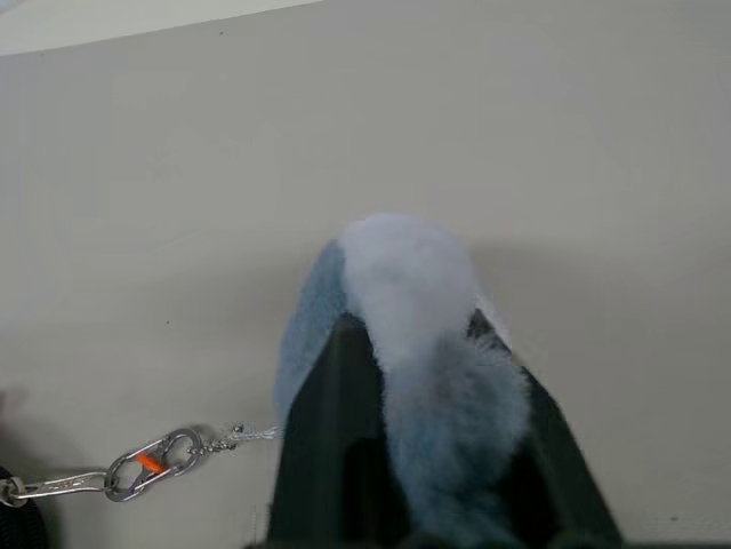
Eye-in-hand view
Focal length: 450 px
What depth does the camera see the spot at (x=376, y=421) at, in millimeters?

61 mm

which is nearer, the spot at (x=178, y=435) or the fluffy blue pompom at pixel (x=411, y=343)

the fluffy blue pompom at pixel (x=411, y=343)

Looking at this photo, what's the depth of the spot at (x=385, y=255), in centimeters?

8.8 cm

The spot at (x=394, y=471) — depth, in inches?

2.3 in

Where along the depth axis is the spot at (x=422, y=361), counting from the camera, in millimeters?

67 mm

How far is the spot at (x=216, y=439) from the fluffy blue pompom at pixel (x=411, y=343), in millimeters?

76 mm

